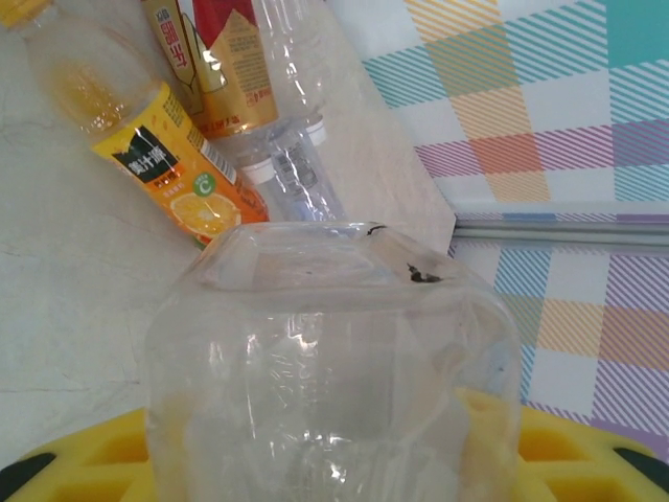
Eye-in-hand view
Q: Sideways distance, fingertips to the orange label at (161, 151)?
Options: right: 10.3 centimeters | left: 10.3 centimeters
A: left: 10.3 centimeters
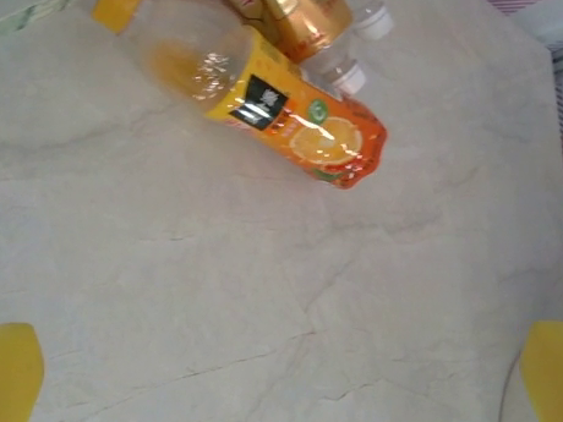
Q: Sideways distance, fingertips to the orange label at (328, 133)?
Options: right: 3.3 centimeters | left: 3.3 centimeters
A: right: 3.3 centimeters
